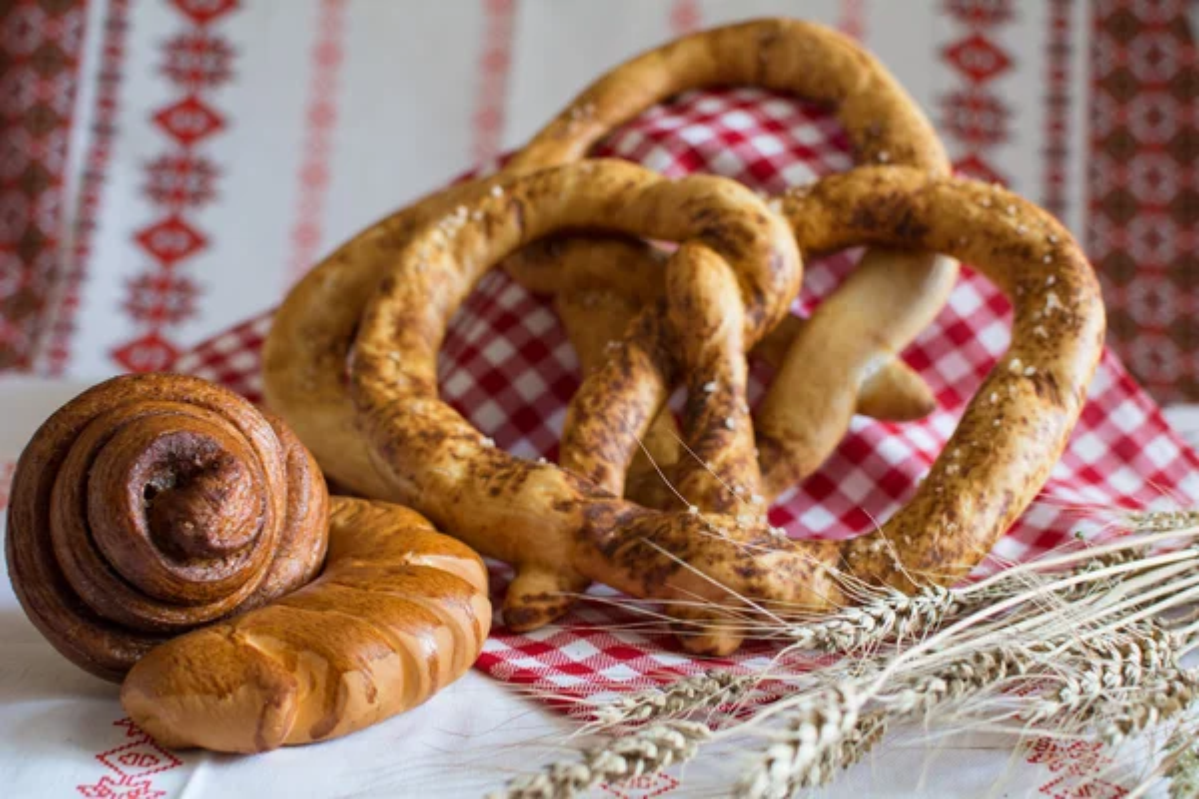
the croissant-shaped bun @ (324, 642) distance from viewpoint: 585 mm
